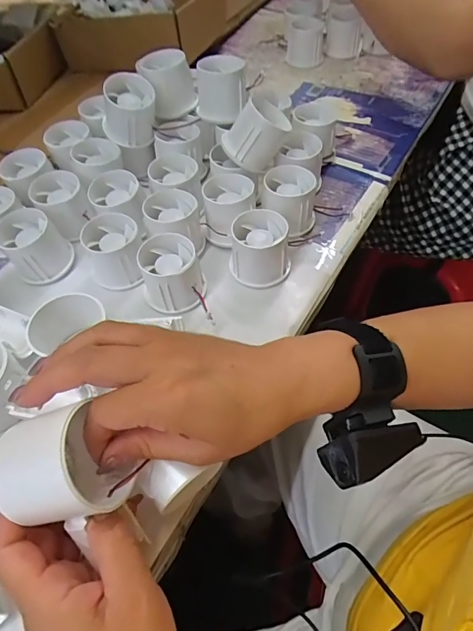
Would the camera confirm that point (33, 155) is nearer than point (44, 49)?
Yes

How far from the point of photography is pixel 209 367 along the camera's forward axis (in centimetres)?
21.9

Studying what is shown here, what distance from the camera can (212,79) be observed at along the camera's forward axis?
41.8 cm

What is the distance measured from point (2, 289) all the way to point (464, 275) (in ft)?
2.674

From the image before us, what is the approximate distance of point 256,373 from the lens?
0.226 metres

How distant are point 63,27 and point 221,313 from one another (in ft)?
1.704

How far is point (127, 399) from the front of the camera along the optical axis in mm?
213

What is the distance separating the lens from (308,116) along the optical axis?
47.7 cm

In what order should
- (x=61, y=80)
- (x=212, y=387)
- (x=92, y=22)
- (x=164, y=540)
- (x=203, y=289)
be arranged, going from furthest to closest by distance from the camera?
1. (x=61, y=80)
2. (x=92, y=22)
3. (x=203, y=289)
4. (x=164, y=540)
5. (x=212, y=387)

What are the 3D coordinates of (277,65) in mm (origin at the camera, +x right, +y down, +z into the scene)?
(64, -392, 648)

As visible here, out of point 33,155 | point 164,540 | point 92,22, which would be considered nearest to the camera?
point 164,540

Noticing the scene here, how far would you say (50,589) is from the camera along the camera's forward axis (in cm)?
19.9

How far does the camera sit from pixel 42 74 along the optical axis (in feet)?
2.118

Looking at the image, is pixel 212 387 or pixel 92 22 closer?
pixel 212 387

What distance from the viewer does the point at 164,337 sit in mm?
236

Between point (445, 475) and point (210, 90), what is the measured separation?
0.457 m

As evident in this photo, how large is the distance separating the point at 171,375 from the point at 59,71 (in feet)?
2.109

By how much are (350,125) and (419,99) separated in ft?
0.416

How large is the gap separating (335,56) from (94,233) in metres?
0.524

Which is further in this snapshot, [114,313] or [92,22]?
[92,22]

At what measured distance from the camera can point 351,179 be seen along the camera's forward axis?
47.2 centimetres

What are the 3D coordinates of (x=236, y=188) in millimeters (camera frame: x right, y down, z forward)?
(0, -127, 414)

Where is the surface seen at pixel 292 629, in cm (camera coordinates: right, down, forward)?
(5.6, 31.5, 41.4)
